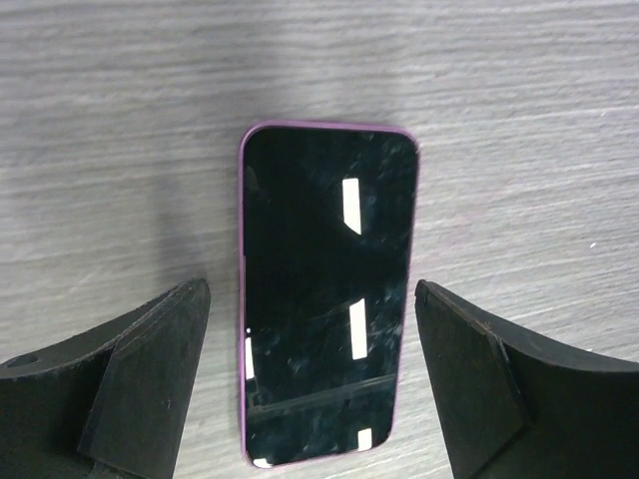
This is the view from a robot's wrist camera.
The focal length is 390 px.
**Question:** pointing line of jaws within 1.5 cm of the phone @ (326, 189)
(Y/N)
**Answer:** N.

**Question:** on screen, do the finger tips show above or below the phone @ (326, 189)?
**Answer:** Below.

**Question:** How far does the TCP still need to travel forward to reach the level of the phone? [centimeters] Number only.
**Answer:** 2.9

